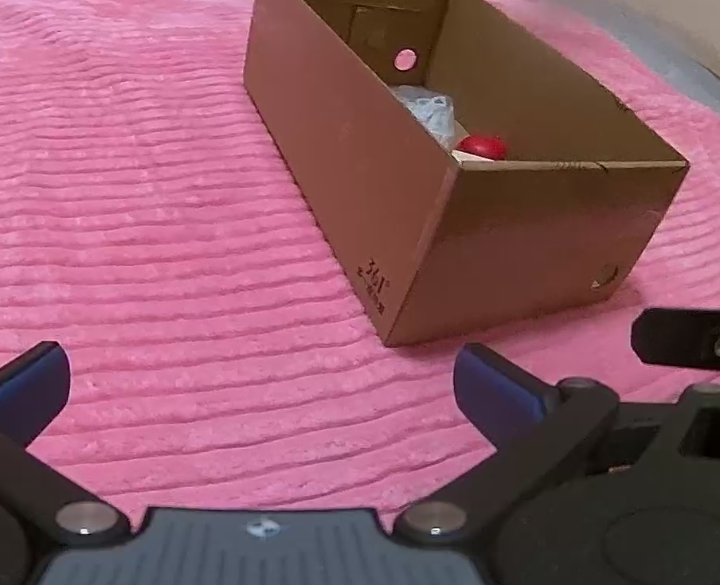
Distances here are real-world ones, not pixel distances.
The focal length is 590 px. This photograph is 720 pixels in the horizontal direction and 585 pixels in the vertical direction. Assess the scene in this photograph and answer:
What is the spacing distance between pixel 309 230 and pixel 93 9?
459 mm

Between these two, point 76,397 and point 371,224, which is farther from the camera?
point 371,224

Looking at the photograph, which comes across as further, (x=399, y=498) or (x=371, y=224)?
(x=371, y=224)

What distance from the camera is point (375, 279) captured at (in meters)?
0.35

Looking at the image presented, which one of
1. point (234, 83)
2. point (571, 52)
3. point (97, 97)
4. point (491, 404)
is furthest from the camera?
point (571, 52)

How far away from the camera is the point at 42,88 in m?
0.48

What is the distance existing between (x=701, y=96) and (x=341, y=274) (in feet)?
2.88

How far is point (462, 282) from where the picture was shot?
0.34 metres

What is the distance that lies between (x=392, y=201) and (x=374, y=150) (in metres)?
0.03

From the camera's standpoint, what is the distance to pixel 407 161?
30.3cm

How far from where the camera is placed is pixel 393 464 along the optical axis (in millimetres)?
304

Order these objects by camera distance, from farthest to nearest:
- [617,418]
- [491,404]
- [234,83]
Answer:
1. [234,83]
2. [491,404]
3. [617,418]

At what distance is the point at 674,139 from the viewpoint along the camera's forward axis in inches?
27.68

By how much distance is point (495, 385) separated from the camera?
11.7 cm

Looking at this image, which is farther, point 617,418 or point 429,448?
point 429,448

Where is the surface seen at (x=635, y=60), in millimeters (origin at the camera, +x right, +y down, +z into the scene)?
(508, -386, 922)

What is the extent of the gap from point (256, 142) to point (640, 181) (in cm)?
30.8

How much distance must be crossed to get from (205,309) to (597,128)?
1.060ft

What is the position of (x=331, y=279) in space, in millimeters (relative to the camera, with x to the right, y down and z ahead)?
(-18, -8, 391)

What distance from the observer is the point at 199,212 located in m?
0.41

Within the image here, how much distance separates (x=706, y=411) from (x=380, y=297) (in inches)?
10.63

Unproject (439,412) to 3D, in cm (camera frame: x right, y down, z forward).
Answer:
(4.6, 6.9, 33.4)

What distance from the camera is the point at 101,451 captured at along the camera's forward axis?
0.879 feet
